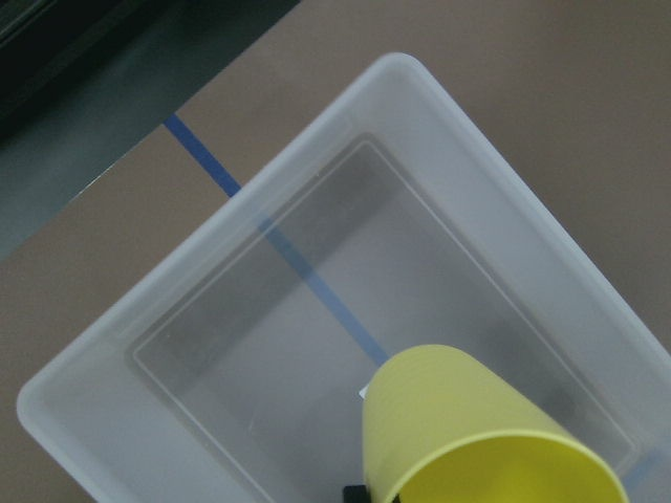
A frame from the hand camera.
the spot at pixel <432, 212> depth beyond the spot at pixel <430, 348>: 12.7 cm
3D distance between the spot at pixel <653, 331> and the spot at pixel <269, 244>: 28.1 cm
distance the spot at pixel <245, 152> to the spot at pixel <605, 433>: 31.9 cm
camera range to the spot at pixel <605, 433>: 34.7 cm
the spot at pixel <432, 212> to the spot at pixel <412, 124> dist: 7.9 cm
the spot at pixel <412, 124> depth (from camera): 27.0 cm
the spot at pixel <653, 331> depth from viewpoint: 35.1 cm
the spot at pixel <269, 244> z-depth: 32.3 cm
